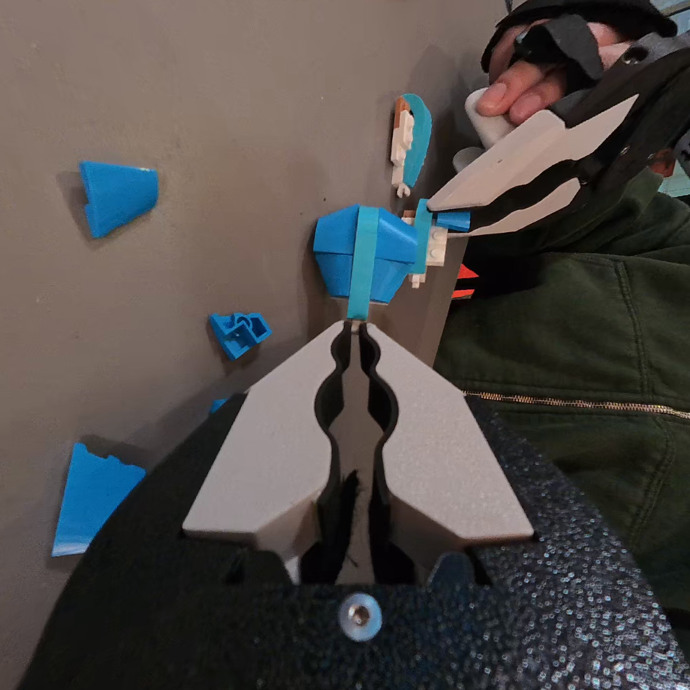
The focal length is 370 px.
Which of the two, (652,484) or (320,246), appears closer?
(320,246)

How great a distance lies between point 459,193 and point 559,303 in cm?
20.2

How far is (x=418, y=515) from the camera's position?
6.5 cm

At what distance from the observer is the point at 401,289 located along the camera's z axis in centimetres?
21.3

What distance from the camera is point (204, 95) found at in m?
0.111

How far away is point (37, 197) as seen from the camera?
81 millimetres

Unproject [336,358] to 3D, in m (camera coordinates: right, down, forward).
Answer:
(-0.002, 0.004, 0.112)

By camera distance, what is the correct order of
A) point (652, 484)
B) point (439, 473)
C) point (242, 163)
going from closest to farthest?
point (439, 473)
point (242, 163)
point (652, 484)

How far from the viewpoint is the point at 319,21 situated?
148 millimetres

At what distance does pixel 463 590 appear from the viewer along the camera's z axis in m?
0.051

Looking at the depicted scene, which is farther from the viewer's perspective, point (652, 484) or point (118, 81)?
point (652, 484)

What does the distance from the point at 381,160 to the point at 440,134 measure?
0.085m

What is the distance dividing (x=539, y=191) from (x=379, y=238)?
123 millimetres

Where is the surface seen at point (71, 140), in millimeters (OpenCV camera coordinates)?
(-60, -45, 86)

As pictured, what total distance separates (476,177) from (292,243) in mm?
94

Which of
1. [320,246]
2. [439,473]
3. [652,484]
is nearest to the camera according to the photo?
[439,473]

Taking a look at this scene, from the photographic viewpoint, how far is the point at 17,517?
0.079 meters

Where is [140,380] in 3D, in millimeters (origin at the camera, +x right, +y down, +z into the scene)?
(-54, 10, 99)

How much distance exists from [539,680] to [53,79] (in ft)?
0.445

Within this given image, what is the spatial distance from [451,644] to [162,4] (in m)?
0.151

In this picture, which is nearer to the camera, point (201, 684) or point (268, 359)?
point (201, 684)

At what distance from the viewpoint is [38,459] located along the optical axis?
0.269 feet

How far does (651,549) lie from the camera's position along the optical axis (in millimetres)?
236
